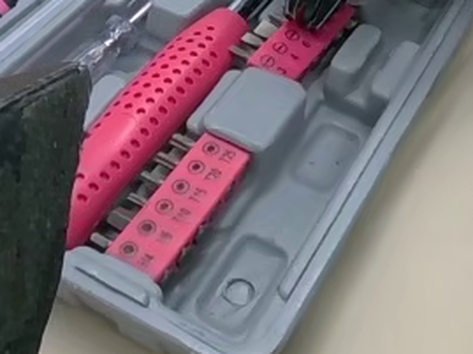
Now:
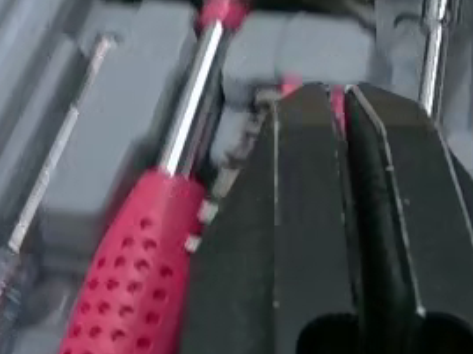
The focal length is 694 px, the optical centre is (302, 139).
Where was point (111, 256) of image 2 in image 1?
[185, 37]
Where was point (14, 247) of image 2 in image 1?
[130, 20]
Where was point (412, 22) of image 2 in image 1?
out of view
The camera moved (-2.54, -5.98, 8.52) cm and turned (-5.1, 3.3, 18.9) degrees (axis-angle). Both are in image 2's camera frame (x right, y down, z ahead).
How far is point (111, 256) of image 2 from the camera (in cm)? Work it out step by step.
Match in image 1: (185, 37)
Lens distortion: small
With the camera's turn undone = (185, 37) rotated by (5.1, -3.3, -18.9) degrees = (104, 24)
Disparity in y = 24 - 256 = -232 px
Pixels from centre = 24 - 139 = -115 px
Depth = (focal length * move down - pixels from centre * move ahead) / disparity = (694 * (-5.98) - (-115) * 8.52) / (-232) = (-4150.12 - (-979.8)) / (-232) = -3170.32 / (-232) = 13.7 cm
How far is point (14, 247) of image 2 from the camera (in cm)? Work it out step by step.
Match in image 1: (130, 20)
Lens distortion: small
With the camera's turn undone = (130, 20) rotated by (5.1, -3.3, -18.9) degrees = (44, 25)
Disparity in y = 25 - 247 = -222 px
Pixels from centre = 25 - 139 = -114 px
Depth = (focal length * move down - pixels from centre * move ahead) / disparity = (694 * (-5.98) - (-114) * 8.52) / (-222) = (-4150.12 - (-971.28)) / (-222) = -3178.84 / (-222) = 14.3 cm
